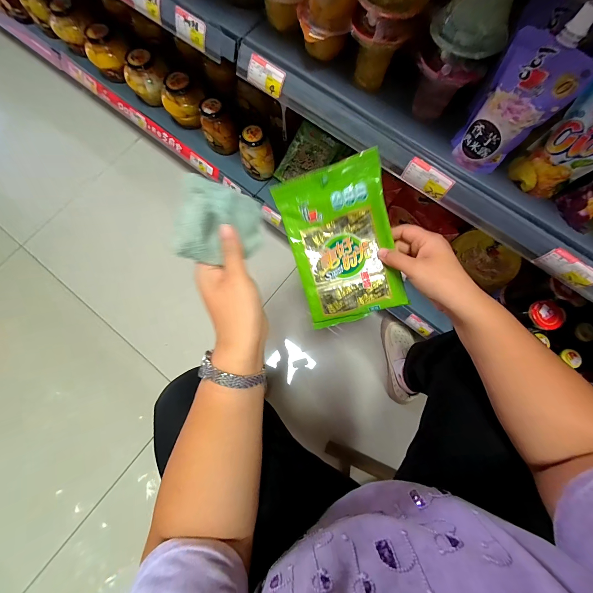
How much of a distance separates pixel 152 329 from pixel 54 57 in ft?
3.268

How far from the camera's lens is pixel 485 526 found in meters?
0.235

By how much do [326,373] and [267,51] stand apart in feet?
2.584

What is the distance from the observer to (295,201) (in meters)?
0.370

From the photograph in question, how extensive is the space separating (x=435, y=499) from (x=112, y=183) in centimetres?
125.7

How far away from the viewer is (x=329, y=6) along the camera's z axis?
36.8 centimetres

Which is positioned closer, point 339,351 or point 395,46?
point 395,46

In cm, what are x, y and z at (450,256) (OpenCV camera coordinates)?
(18.1, -4.7, 32.0)

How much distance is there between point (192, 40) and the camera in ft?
1.609

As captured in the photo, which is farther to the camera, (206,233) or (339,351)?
(339,351)

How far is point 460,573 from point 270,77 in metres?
0.646

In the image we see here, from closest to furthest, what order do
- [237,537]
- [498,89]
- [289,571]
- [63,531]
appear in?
1. [289,571]
2. [237,537]
3. [498,89]
4. [63,531]

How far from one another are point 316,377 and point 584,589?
69.5 cm

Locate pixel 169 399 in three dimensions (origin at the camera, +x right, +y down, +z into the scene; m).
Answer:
(-0.184, 0.148, 0.393)

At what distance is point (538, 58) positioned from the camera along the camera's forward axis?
27.6 cm

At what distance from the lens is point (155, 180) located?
1025mm

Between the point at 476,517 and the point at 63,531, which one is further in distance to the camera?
the point at 63,531

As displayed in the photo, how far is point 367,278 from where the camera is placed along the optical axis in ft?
1.227

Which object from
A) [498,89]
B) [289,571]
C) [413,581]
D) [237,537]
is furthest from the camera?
[498,89]

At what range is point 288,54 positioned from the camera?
444 millimetres

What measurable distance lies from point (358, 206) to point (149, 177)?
0.972 meters

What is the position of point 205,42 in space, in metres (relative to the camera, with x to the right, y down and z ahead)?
(-0.161, -0.450, 0.484)

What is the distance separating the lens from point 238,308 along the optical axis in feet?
0.851
